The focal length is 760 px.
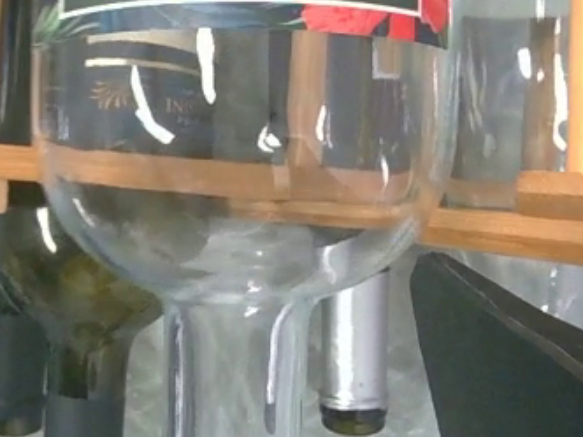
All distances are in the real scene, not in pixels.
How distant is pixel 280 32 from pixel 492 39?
0.392 ft

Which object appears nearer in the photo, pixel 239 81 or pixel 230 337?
pixel 239 81

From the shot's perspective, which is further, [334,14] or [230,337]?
[230,337]

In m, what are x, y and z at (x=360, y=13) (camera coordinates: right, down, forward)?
(0.011, -0.035, 0.129)

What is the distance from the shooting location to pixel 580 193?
0.483ft

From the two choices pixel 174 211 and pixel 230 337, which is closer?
pixel 174 211

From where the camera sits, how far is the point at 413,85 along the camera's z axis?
0.14 metres

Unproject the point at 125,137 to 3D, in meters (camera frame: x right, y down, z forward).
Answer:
(-0.029, -0.014, 0.130)

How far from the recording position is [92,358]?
0.840 ft

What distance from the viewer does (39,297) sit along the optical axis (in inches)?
9.84

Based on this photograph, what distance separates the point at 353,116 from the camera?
13.2 cm

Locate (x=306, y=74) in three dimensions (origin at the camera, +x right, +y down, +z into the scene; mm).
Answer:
(2, -24, 127)

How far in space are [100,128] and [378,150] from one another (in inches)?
1.93

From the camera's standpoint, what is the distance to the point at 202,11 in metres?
0.12

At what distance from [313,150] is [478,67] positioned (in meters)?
0.12

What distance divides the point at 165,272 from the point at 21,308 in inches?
5.29

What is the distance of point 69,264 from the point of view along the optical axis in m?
0.25

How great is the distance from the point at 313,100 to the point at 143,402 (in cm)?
33.6

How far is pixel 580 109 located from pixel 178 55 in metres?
0.08

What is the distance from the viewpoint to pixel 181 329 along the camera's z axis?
0.16 meters

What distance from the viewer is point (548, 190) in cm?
15.3
